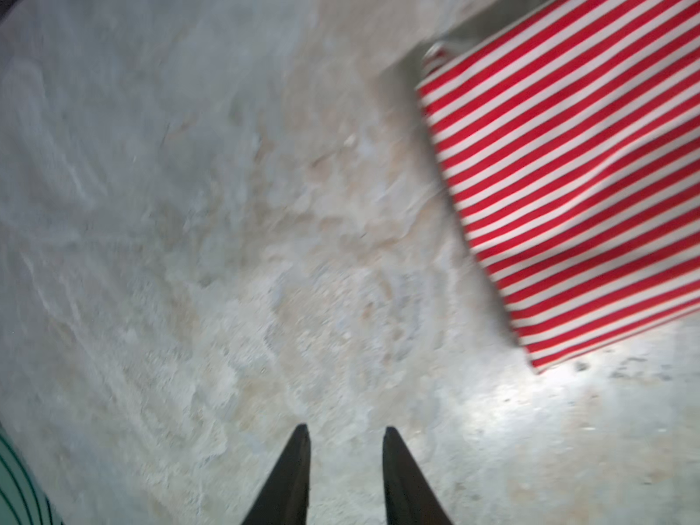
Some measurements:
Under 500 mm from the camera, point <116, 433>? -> yes
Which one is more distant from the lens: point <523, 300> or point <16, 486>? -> point <16, 486>
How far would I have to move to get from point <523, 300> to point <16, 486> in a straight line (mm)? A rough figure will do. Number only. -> 464
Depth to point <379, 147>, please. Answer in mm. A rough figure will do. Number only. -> 191
